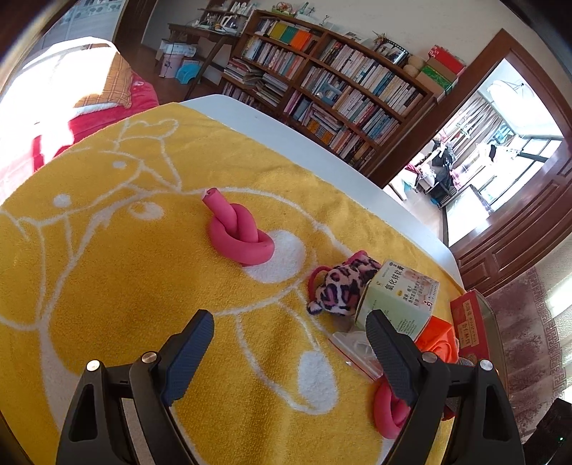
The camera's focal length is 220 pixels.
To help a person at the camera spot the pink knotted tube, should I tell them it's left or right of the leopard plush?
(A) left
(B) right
A
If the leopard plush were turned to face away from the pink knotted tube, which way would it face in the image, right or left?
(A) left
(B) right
B
